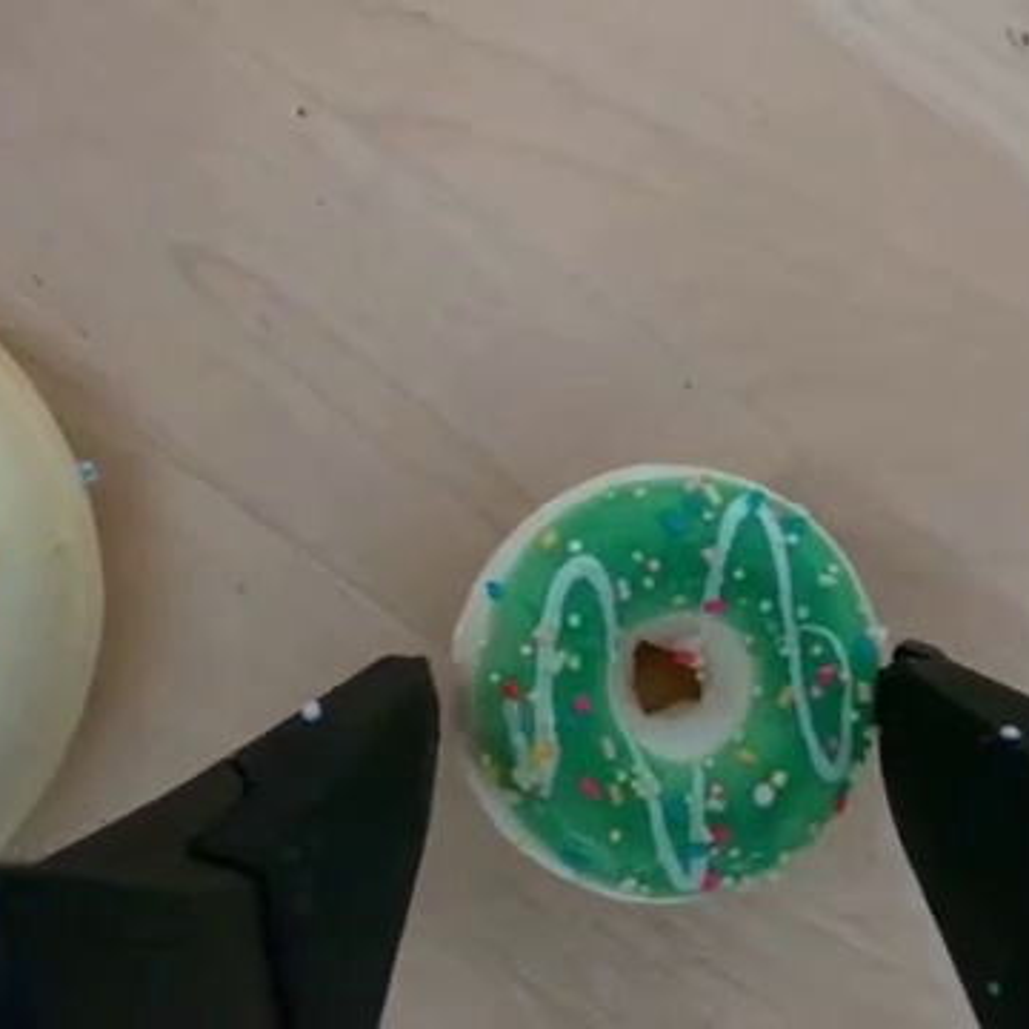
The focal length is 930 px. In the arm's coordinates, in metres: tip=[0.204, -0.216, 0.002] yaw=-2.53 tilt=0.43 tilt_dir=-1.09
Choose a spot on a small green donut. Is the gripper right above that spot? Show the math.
Small green donut: at (667, 633)
Going straight down, the gripper lands at: (661, 682)
Error right in the image ≈ -0.001 m
Error up in the image ≈ 0.006 m
Image right, in the arm's axes = (cos(yaw), sin(yaw)) = (cos(-2.53), sin(-2.53)) = (-0.819, -0.574)
Image up, in the arm's axes = (-sin(yaw), cos(yaw)) = (0.574, -0.819)
Move = error right × image right + error up × image up = -0.001 × (-0.819, -0.574) + 0.006 × (0.574, -0.819) = (0.004, -0.004) m
Goal = tip + move = (0.204, -0.216) + (0.004, -0.004) = (0.208, -0.220) m
Length of the move = √(0.004² + (-0.004)²) = 0.006 m
Lined up (within 0.02 m)? 0.006 < 0.02, so yes
